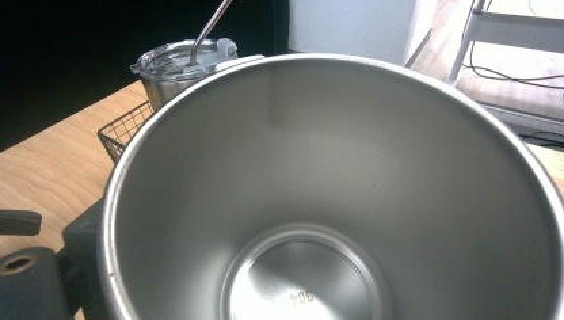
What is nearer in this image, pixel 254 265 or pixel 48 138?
pixel 254 265

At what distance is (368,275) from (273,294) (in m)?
0.04

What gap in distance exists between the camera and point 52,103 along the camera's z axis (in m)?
0.85

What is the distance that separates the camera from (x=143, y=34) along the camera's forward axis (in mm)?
1001

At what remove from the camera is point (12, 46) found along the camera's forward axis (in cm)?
74.2

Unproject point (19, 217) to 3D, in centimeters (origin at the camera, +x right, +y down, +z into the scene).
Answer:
(-24.1, 5.3, 26.7)

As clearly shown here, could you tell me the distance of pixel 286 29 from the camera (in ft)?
6.06

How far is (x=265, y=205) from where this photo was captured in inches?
5.21

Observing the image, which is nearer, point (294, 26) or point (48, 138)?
point (48, 138)

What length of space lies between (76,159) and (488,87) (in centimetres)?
210.0

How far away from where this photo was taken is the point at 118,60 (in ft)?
3.16

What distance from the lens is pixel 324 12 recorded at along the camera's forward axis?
1.74 m

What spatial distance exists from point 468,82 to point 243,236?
2133 millimetres

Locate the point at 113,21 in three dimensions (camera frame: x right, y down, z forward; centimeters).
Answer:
(-52.8, -43.5, 91.0)

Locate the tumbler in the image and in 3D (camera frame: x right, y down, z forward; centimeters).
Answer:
[176,64], at (-9.1, -8.3, 25.4)

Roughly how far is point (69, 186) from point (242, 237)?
1.190 ft

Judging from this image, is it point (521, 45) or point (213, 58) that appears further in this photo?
point (521, 45)

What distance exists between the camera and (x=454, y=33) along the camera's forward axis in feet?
7.92
